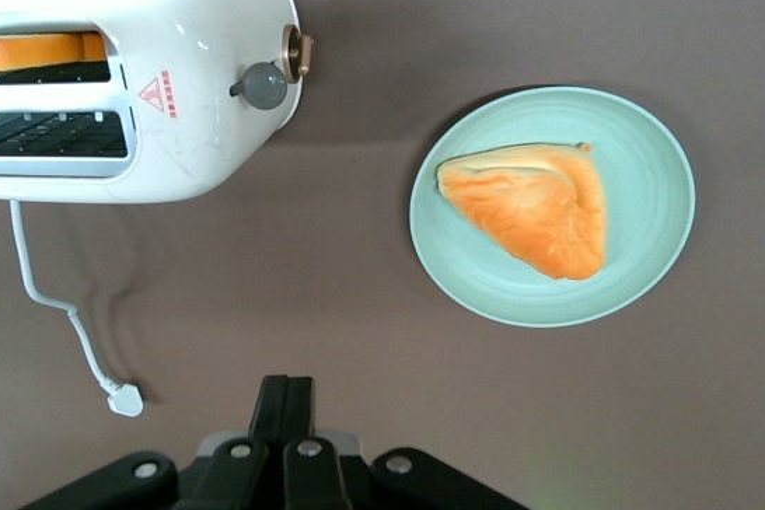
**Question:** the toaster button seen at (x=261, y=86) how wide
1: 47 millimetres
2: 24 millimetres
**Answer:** 2

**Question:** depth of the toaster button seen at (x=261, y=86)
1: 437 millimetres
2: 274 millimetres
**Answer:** 2

